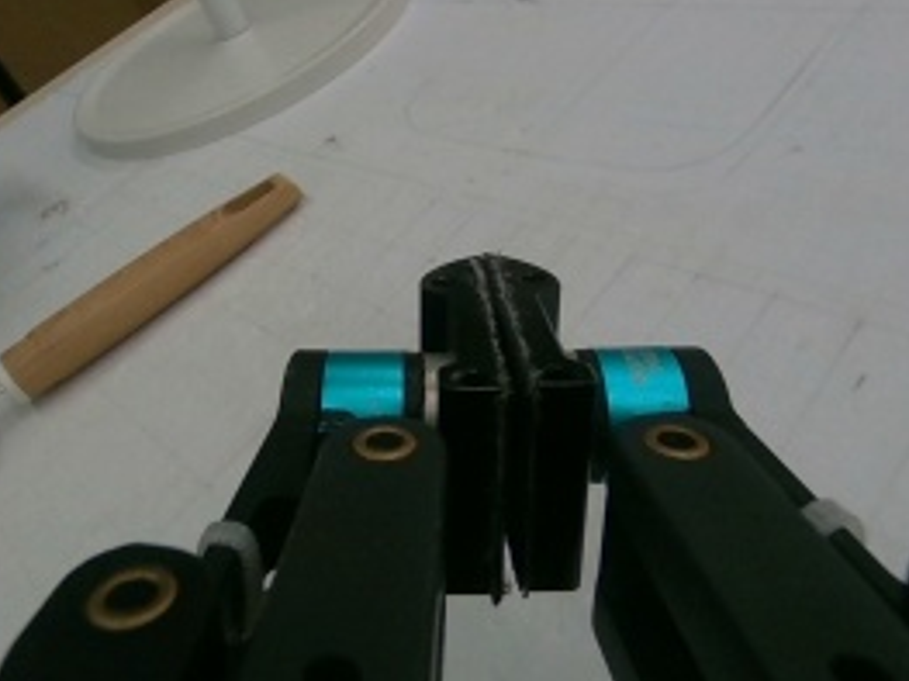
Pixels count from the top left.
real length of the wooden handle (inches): 5
